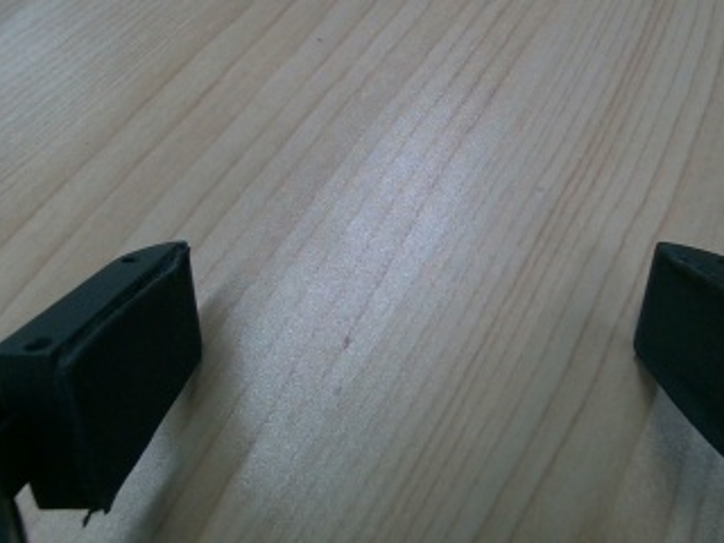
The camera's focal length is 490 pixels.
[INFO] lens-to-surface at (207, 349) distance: 0.102 metres
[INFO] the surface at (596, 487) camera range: 0.089 metres
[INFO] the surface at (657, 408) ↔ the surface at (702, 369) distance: 0.026 metres
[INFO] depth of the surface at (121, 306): 0.072 metres
